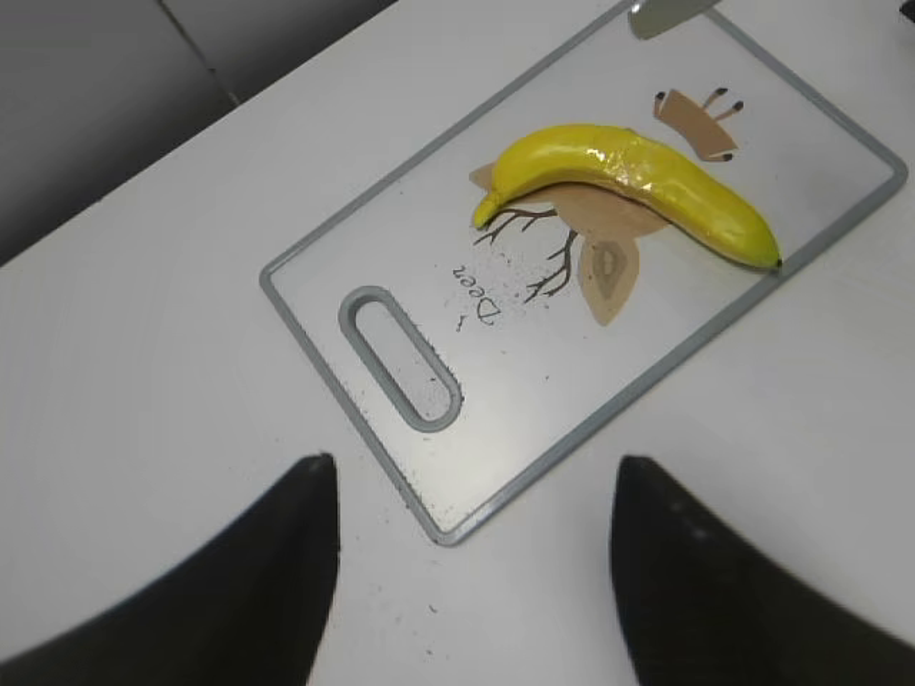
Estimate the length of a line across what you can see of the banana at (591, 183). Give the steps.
Actual size ≈ 15.7 cm
Edges: (493, 169), (750, 206)
Size in pixels = √((750 − 493)² + (206 − 169)²) = 260 px
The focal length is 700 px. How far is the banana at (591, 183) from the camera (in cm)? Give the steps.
Depth = focal length × actual size ÷ size in pixels = 700 × 15.7 ÷ 260 = 42.3 cm
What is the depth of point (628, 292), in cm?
43.9
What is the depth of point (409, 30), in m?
0.535
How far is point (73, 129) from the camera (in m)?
0.523
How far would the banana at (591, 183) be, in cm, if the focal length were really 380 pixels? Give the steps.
Depth = focal length × actual size ÷ size in pixels = 380 × 15.7 ÷ 260 = 22.9 cm
